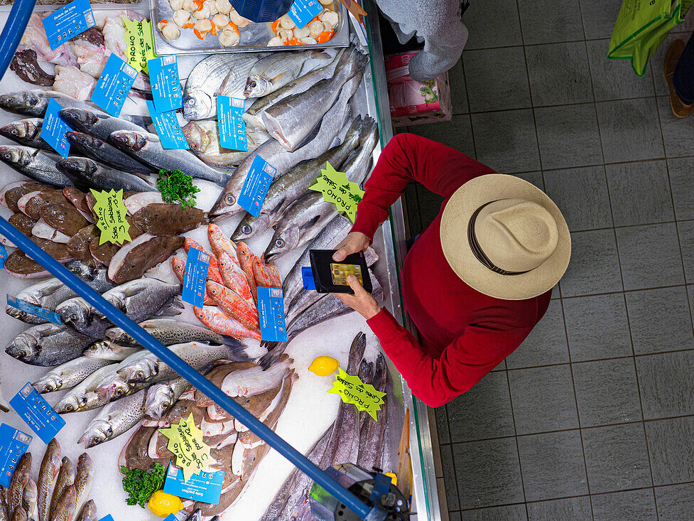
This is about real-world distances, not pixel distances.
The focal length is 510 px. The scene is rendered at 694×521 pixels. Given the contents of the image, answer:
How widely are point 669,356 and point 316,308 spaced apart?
2.58 m

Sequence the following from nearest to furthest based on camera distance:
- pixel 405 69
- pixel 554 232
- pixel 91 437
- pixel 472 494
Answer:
pixel 554 232
pixel 91 437
pixel 405 69
pixel 472 494

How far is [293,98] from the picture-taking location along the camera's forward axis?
2.12m

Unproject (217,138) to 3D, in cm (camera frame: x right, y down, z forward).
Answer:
(-53, -50, 206)

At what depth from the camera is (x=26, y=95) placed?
6.31 ft

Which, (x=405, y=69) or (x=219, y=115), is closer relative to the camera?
(x=219, y=115)

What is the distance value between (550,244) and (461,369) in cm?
49

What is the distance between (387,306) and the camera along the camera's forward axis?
205cm

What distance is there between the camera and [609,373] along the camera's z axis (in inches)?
128

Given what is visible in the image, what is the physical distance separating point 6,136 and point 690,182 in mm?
3927

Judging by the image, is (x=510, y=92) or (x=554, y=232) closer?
(x=554, y=232)

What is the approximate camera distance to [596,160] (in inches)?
134

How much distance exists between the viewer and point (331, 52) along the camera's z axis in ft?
7.19

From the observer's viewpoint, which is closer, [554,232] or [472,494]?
[554,232]

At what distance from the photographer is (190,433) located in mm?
1831

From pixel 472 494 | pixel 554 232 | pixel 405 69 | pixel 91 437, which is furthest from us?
pixel 472 494

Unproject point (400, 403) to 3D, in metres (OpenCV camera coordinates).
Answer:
(0.21, 0.55, 1.95)

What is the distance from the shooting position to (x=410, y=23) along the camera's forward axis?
1834mm

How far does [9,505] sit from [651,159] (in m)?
3.96

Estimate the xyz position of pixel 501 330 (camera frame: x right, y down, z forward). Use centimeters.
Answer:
(48, 22, 158)

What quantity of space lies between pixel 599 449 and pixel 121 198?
3091 mm

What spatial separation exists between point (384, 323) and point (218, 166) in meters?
0.94

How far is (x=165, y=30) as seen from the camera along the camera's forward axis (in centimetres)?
205
